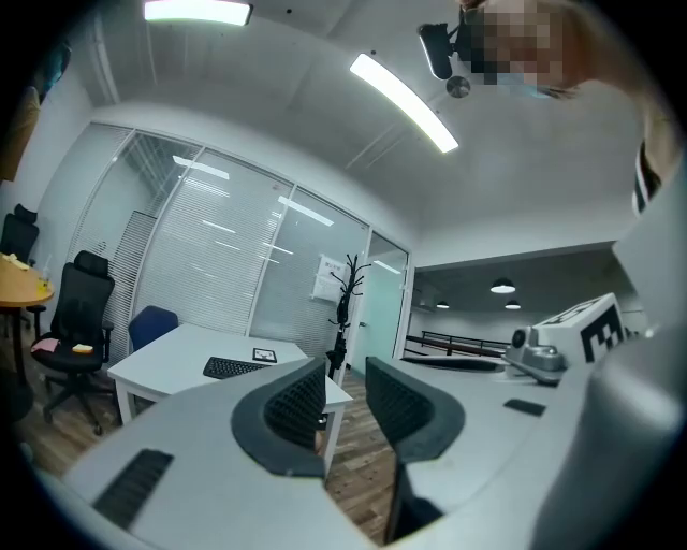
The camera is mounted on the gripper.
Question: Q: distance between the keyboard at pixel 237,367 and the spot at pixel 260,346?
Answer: 0.51 metres

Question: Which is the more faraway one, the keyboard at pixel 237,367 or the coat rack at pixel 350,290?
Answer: The coat rack

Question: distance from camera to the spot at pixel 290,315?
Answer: 1.46 metres

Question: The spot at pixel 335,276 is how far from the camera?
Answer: 1.71 metres

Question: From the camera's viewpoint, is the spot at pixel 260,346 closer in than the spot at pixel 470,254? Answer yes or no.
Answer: Yes

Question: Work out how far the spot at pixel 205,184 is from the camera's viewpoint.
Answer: 1.10 metres

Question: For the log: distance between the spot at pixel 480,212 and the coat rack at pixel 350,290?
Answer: 2.05 metres

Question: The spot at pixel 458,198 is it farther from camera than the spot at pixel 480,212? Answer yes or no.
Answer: Yes

